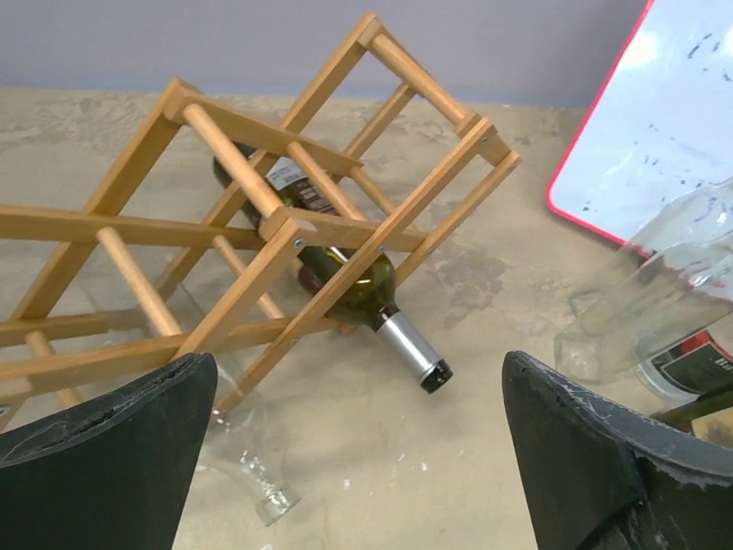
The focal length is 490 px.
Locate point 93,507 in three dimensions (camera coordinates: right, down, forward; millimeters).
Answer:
(-47, 40, 85)

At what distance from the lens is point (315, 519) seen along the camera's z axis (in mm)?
407

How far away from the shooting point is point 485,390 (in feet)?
1.59

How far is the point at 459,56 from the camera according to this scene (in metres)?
0.63

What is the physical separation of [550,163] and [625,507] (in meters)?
0.65

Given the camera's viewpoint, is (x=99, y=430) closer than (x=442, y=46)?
Yes

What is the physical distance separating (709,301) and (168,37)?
0.60 meters

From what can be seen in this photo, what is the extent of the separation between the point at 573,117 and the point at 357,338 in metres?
0.48

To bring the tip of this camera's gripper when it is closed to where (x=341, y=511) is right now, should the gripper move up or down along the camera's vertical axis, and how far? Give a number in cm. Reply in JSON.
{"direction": "down", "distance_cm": 17.3}

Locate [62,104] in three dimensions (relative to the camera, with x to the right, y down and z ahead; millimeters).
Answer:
(-355, -199, 584)

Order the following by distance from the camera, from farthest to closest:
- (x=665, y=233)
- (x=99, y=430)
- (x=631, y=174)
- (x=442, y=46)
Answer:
(x=442, y=46) > (x=631, y=174) > (x=665, y=233) > (x=99, y=430)

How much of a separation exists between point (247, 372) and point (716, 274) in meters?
0.36

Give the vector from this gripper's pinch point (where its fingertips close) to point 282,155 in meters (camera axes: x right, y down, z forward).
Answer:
(-0.063, -0.121, 0.243)

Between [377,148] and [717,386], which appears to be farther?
[377,148]

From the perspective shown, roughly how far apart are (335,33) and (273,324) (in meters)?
0.39

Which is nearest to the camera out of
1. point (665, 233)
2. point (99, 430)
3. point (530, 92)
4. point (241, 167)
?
point (99, 430)

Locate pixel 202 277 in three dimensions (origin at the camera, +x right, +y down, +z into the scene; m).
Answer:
(-0.165, 0.003, 0.500)

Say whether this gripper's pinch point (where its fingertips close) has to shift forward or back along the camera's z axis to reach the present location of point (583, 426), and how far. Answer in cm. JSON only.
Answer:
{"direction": "back", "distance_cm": 5.8}

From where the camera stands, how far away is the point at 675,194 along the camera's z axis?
1.785ft

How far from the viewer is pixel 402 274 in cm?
45.5

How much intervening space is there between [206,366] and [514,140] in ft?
2.03

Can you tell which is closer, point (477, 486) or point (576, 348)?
point (477, 486)

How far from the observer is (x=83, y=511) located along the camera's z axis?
0.08 meters

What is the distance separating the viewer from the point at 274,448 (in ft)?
1.41

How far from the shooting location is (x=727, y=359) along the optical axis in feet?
1.37

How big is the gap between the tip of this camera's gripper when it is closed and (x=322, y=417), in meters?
0.32

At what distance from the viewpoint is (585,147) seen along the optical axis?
0.56 m
